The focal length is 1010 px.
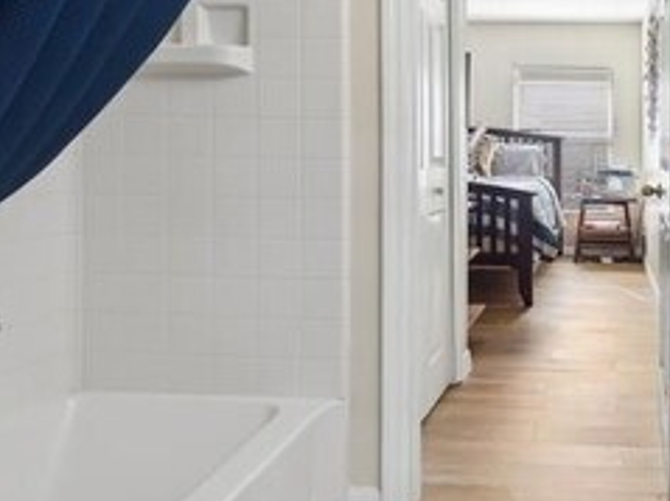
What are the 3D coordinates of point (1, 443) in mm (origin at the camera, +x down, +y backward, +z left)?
(395, -2180, 655)

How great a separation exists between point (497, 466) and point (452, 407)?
757 mm

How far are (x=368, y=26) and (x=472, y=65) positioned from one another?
715 cm

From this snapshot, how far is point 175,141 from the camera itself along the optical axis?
262cm

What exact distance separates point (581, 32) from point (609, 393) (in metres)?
6.11

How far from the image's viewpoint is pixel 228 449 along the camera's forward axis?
7.39 feet

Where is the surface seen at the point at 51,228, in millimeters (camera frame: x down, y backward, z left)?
(-45, -2566, 646)

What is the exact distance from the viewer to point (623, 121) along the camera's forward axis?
9.30 m

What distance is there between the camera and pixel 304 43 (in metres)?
2.56

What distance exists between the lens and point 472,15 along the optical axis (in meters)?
9.48

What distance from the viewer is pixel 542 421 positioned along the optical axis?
360cm

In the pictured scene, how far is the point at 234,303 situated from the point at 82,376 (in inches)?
16.6

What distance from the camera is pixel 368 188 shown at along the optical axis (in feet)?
8.52

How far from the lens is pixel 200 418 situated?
90.0 inches

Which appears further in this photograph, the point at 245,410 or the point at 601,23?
the point at 601,23

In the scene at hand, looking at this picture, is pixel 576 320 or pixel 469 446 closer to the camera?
pixel 469 446

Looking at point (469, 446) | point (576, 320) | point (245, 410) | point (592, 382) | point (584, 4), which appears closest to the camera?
point (245, 410)

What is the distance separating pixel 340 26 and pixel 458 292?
1911mm

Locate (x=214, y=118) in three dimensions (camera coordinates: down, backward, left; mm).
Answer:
(-316, -2604, 278)

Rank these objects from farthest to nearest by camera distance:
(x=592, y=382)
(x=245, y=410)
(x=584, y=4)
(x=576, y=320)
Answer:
1. (x=584, y=4)
2. (x=576, y=320)
3. (x=592, y=382)
4. (x=245, y=410)

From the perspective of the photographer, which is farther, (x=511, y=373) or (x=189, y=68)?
(x=511, y=373)

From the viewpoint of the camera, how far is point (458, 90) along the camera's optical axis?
410 cm

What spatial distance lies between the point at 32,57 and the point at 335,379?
1476mm
